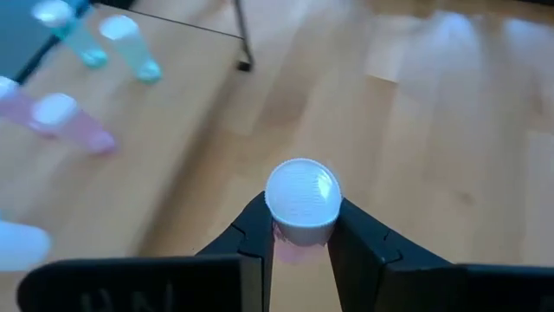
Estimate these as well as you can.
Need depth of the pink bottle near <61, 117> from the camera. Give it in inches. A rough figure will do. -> Roughly 8 in from the viewpoint.
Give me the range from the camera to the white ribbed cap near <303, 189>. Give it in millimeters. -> 91 mm, roughly.
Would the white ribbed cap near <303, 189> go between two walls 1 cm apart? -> No.
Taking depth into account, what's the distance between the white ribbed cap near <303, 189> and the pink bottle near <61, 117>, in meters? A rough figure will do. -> About 0.20 m.
